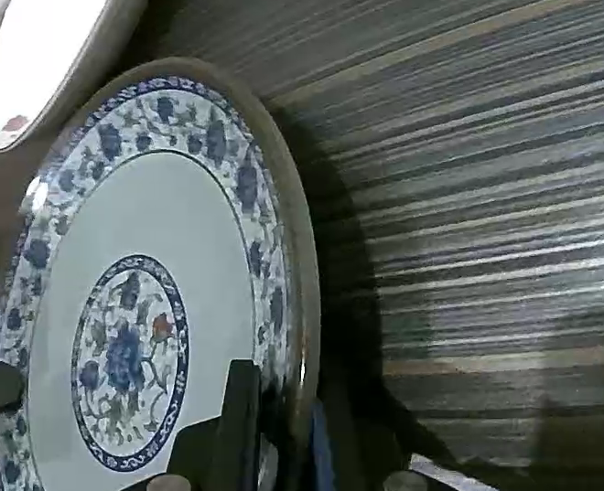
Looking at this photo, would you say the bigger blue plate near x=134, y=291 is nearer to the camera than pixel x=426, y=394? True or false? False.
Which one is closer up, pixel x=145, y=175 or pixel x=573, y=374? Pixel x=573, y=374.
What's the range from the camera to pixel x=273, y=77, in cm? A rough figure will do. 16 centimeters.
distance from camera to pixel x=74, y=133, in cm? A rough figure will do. 20 centimeters.
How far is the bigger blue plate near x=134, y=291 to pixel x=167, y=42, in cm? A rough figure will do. 10 centimeters.
